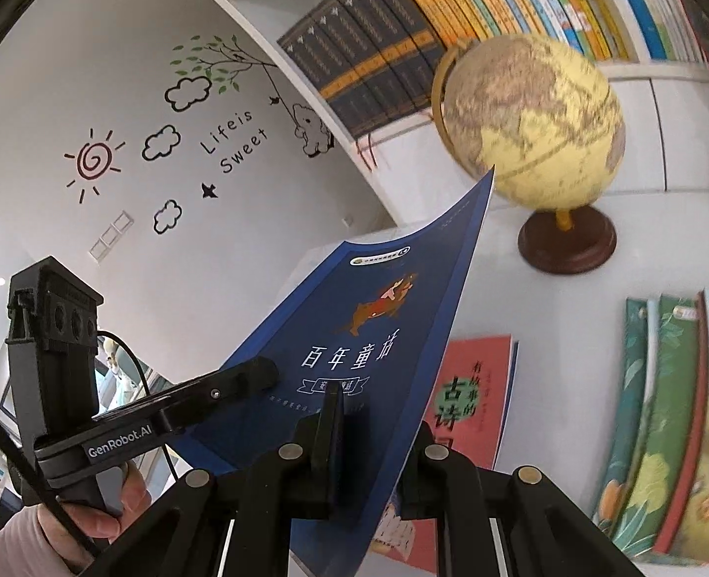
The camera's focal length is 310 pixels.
relative depth the red book at (472, 399) wrt pixel (499, 101) (cm):
6
depth at pixel (493, 326) (cm):
31
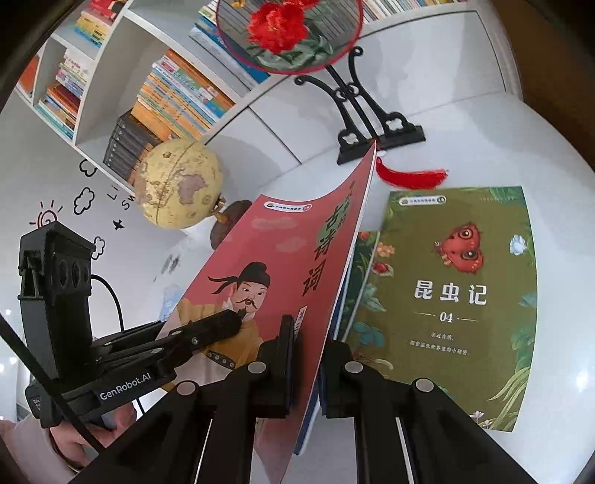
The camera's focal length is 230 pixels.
depth at the green book at (446, 298) (cm):
16
